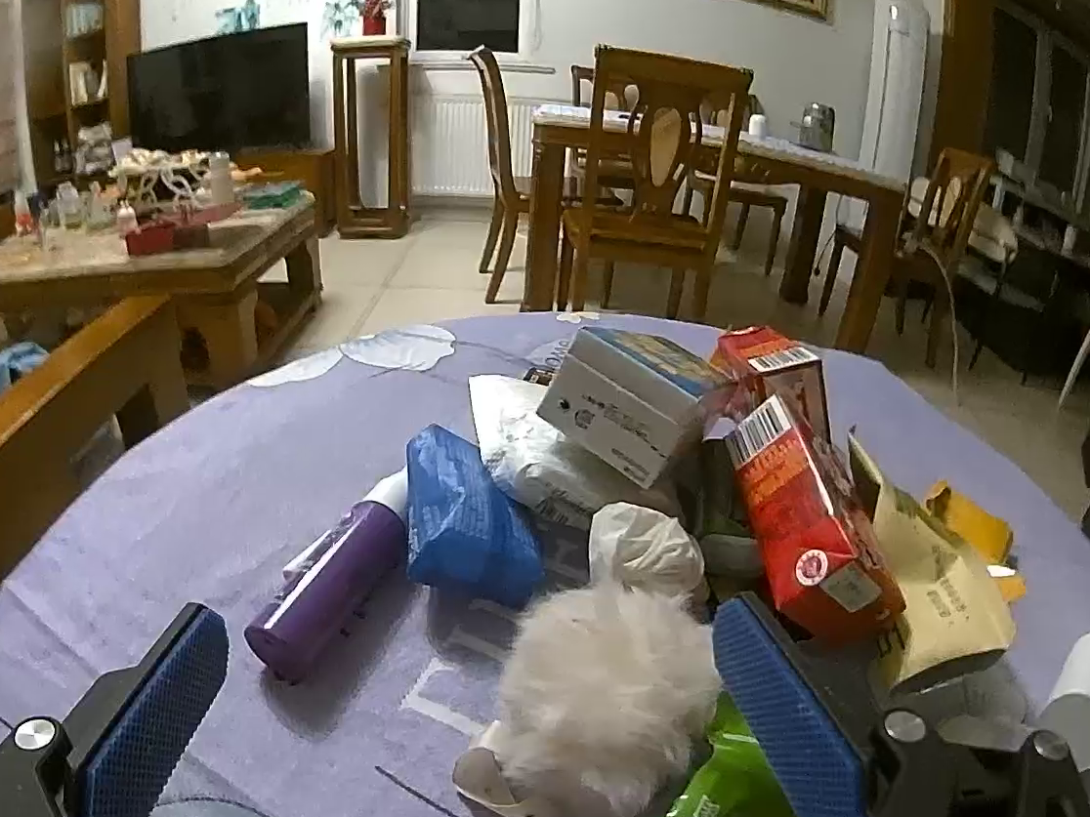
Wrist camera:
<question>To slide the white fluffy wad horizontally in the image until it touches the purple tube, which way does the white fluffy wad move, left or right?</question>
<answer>left</answer>
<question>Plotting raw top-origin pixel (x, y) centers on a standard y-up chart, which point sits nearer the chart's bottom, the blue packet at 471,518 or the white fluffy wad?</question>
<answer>the blue packet</answer>
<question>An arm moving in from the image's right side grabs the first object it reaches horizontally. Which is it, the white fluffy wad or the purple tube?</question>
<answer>the white fluffy wad</answer>
